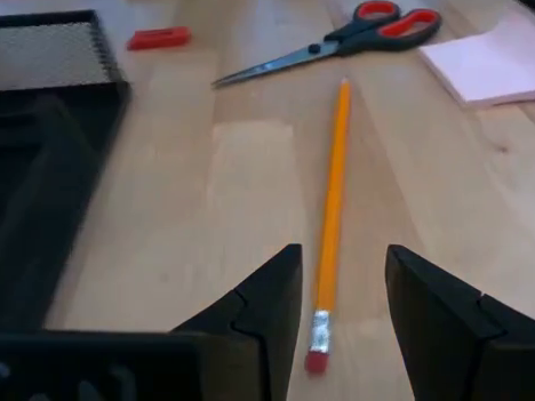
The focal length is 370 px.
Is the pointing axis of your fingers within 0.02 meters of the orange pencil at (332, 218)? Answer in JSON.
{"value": true}
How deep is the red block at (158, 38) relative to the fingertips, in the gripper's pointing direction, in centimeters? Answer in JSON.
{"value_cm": 21.9}
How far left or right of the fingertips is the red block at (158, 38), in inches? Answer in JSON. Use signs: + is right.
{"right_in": -4.9}
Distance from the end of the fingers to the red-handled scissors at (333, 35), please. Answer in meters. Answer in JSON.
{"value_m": 0.224}
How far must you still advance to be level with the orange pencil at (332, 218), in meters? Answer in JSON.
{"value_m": 0.055}
